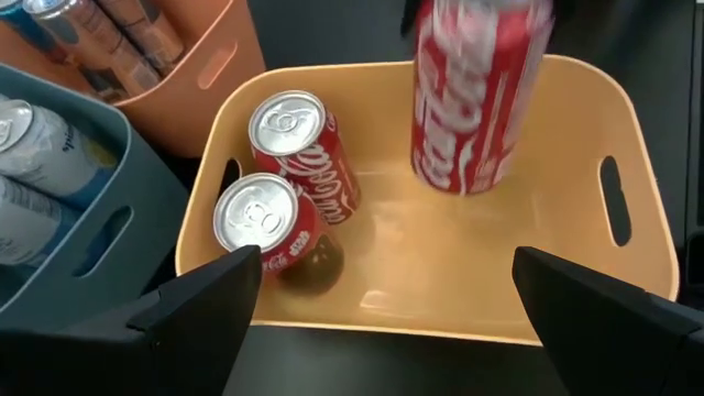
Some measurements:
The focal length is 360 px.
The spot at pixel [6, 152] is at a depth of 27.5 centimetres.
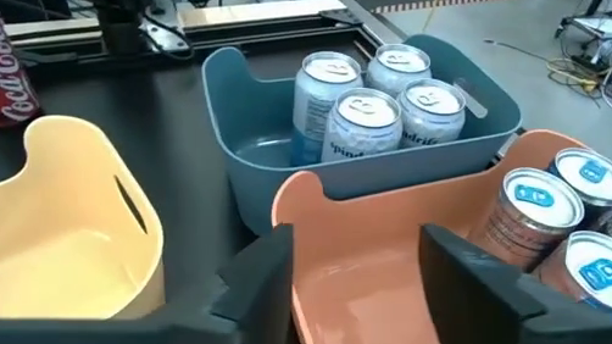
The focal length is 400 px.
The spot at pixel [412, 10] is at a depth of 292.3 centimetres.
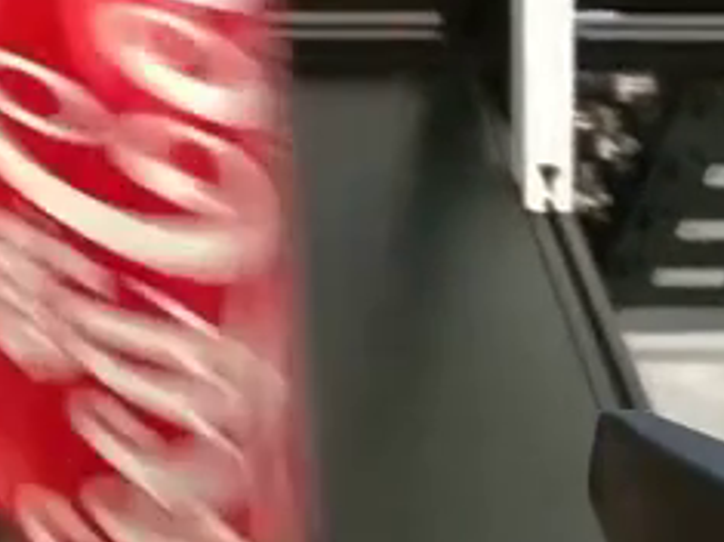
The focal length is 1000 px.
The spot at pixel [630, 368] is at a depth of 42.2 centimetres.
